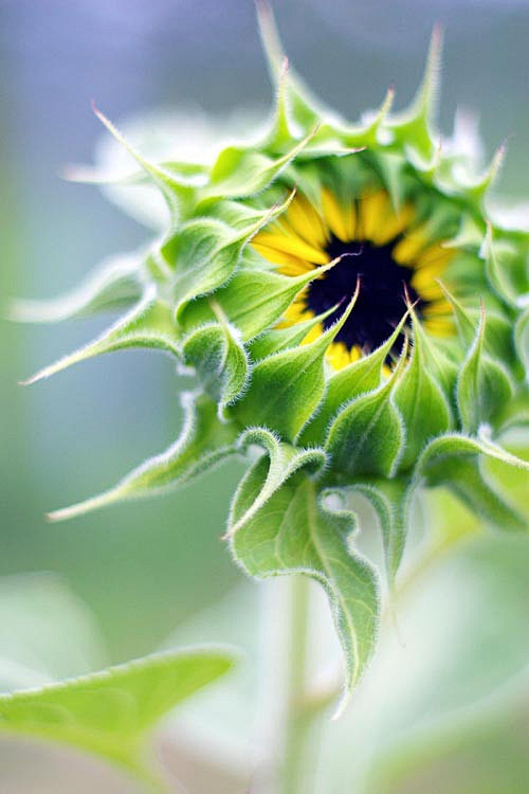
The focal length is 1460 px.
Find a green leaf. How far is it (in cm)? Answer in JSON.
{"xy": [311, 556], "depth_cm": 29.3}
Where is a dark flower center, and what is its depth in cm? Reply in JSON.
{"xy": [370, 294], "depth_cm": 31.3}
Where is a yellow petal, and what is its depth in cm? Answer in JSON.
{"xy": [291, 247], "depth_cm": 31.0}
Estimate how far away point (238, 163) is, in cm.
31.9
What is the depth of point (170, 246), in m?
0.317
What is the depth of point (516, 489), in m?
0.371
